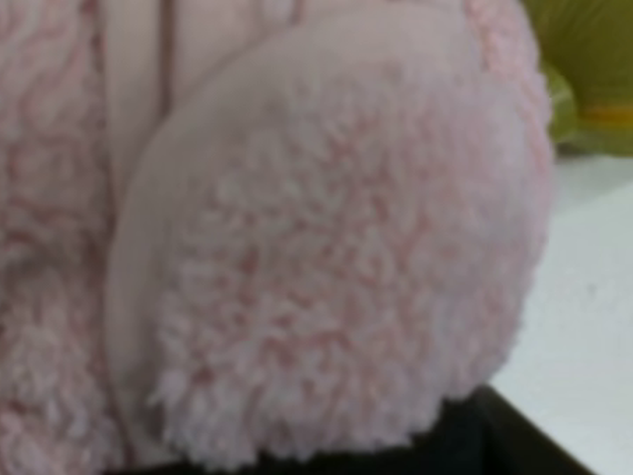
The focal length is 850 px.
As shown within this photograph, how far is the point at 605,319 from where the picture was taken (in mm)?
167

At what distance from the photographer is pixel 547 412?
0.162 meters

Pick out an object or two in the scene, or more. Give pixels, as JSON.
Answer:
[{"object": "pink plush", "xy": [295, 246]}]

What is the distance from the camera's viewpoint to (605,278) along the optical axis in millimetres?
168

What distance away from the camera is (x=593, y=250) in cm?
16.8

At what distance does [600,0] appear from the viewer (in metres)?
0.137

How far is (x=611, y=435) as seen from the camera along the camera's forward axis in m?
0.166

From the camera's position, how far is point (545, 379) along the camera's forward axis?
163mm
